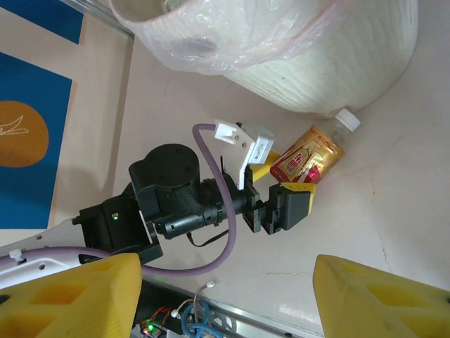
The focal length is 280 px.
Would the white cap at [344, 116] take up more of the picture if it were relocated to the thin plastic liner's position?
Yes.
If I tell someone standing where the camera is to look right of the white cap at [344, 116] to find the thin plastic liner, is that correct advice?
No.
Would sliding the white cap at [344, 116] rightward in the image start closing the horizontal gap to the thin plastic liner?
No.
Which would a lidar pulse from the camera bounce back from later: the thin plastic liner or the white cap at [344, 116]?
The white cap.
Sweeping a ruler's edge top-to-bottom across the picture, which object does it meet first, the white cap at [344, 116] or the thin plastic liner?
The thin plastic liner.
In a NumPy image array indexed as img[row, col] with row 0 at the top, is the row index of the white cap at [344, 116] smaller than that of the thin plastic liner?
No.
